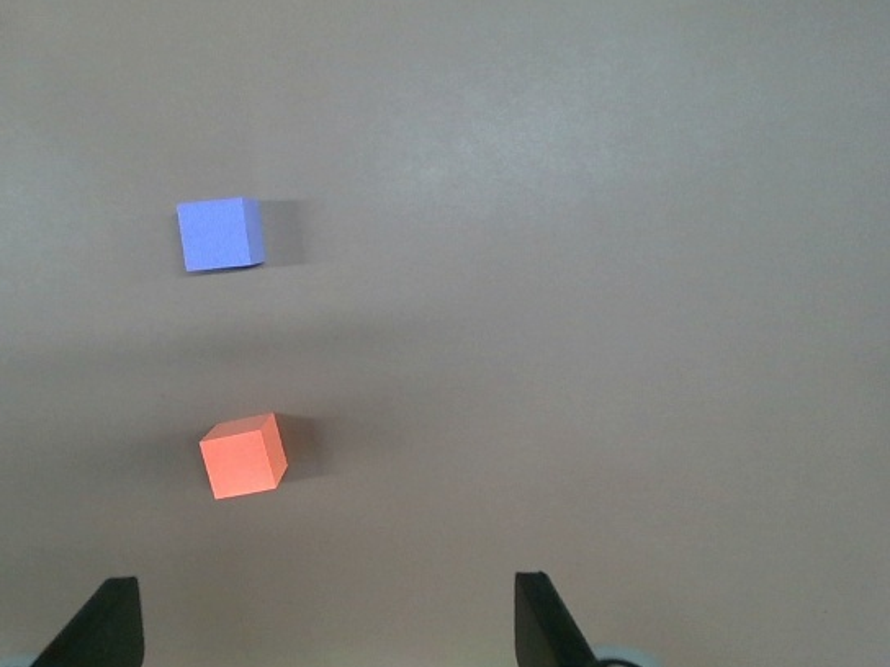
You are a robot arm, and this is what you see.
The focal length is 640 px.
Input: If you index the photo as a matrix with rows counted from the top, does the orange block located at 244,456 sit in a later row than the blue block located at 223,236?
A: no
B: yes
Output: B: yes
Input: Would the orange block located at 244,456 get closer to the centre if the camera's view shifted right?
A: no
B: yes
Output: A: no
